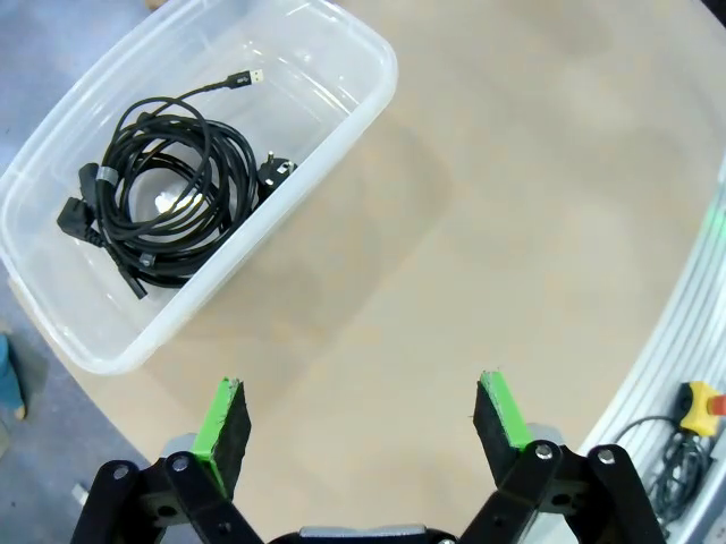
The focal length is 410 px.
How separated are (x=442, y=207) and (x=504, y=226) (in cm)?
6.5

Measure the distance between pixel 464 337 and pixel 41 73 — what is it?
2.040 meters

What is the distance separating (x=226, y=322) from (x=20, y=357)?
1428 millimetres

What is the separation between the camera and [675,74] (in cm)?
44.5

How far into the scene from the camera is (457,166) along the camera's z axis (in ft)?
1.292

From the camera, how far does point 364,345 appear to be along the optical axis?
0.368 m

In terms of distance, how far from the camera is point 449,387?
369 millimetres

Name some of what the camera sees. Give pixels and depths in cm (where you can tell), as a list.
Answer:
- red-and-yellow button box [701,402]: 48.1 cm
- clear plastic bin [340,124]

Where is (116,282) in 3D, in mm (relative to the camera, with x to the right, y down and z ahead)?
(-231, 3, 339)

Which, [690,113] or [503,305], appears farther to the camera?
[690,113]

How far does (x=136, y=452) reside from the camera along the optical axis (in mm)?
1144

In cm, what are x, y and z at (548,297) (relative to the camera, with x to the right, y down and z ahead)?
(18.8, 1.8, 38.6)

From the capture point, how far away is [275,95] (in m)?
0.376

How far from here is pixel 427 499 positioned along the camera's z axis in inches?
14.00

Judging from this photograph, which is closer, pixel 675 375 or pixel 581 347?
pixel 581 347

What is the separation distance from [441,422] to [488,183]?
0.239 m

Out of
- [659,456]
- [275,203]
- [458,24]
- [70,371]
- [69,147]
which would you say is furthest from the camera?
[659,456]

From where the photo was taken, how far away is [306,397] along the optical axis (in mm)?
359
